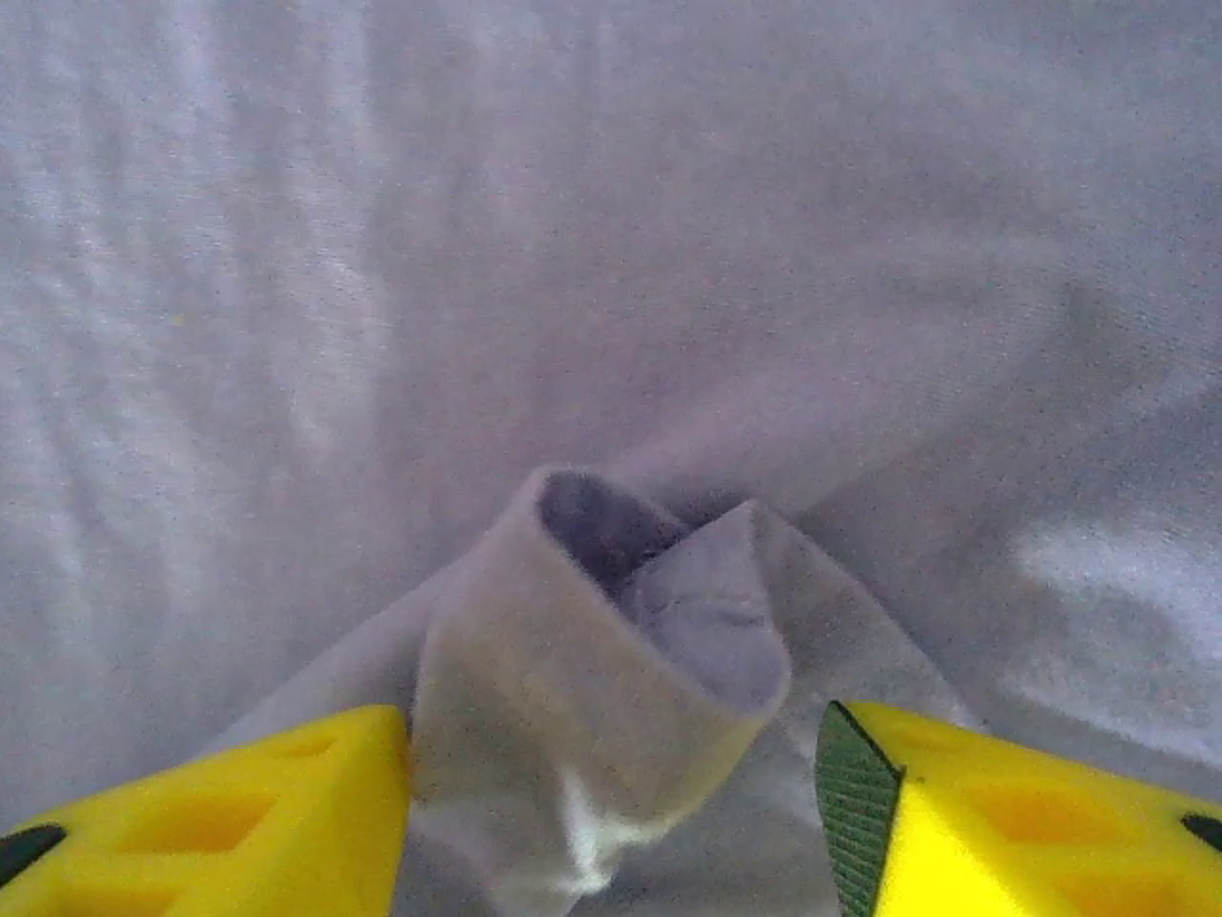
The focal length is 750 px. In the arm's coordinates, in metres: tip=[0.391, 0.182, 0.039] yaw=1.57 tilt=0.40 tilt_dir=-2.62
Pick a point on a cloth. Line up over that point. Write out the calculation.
Cloth: pixel (592, 650)
Spot straight below the gripper: (614, 744)
Gap right in the picture ≈ -0.001 m
Gap up in the picture ≈ 0.014 m
Picture right, in the arm's axes = (cos(yaw), sin(yaw)) = (cos(1.57), sin(1.57)) = (0.001, 1.000)
Picture up, in the arm's axes = (-sin(yaw), cos(yaw)) = (-1.000, 0.001)
Move = gap right · picture right + gap up · picture up = -0.001 · (0.001, 1.000) + 0.014 · (-1.000, 0.001) = (-0.014, -0.001) m
Goal = tip + move = (0.391, 0.182) + (-0.014, -0.001) = (0.377, 0.181) m
Distance to move = √((-0.014)² + (-0.001)²) = 0.014 m
Lined up before moving (within 0.02 m)? 0.014 < 0.02, so yes
